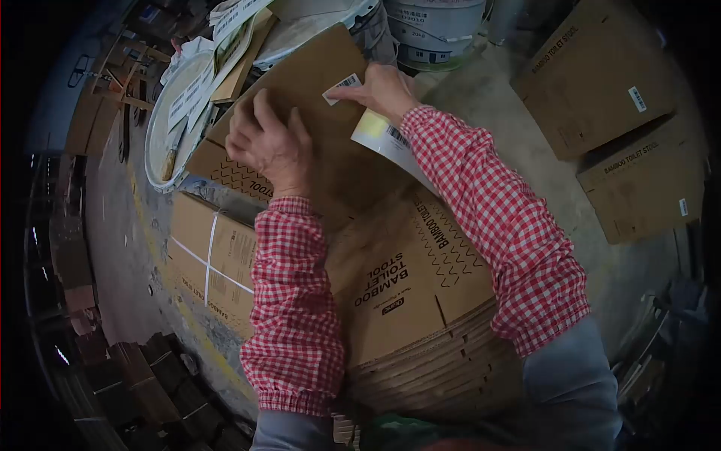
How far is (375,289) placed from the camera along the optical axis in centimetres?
35.4

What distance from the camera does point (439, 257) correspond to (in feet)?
1.007

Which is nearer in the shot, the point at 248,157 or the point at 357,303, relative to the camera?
the point at 248,157

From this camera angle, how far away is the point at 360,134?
0.320 meters

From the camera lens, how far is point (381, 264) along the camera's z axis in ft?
1.346

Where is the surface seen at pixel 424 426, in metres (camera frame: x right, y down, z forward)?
(0.073, 0.249, 0.211)

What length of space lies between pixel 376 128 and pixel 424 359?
0.311 metres

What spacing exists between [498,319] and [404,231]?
0.970 feet

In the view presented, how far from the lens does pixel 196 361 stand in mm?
904

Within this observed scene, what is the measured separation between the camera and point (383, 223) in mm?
550

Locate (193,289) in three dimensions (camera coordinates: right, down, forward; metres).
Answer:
(-0.569, 0.187, 0.582)

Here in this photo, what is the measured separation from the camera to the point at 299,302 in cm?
25.5

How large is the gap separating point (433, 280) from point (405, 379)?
13.2 cm

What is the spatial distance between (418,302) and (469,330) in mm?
74

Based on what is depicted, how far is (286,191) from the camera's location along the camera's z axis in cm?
28.2

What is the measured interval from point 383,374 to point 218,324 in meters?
0.996

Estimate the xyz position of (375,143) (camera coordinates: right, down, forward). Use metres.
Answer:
(0.012, -0.126, 0.312)

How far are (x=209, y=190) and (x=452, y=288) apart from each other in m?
1.042

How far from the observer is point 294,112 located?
0.279 m
